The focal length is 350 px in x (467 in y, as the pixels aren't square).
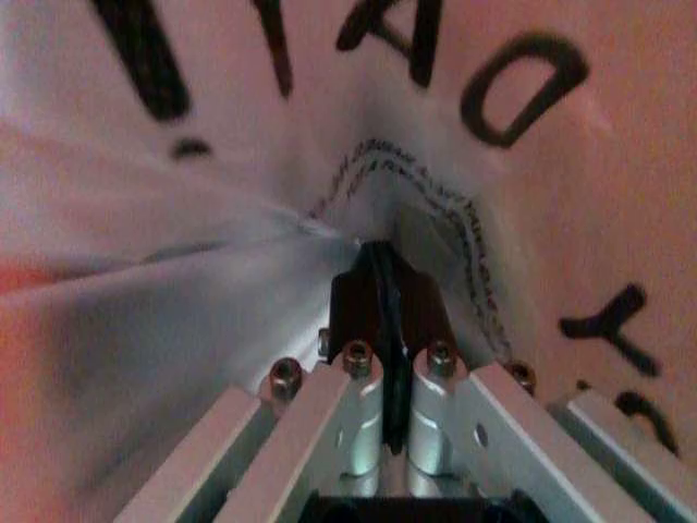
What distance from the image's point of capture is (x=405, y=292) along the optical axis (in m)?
0.113

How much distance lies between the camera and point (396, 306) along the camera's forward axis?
0.110 meters
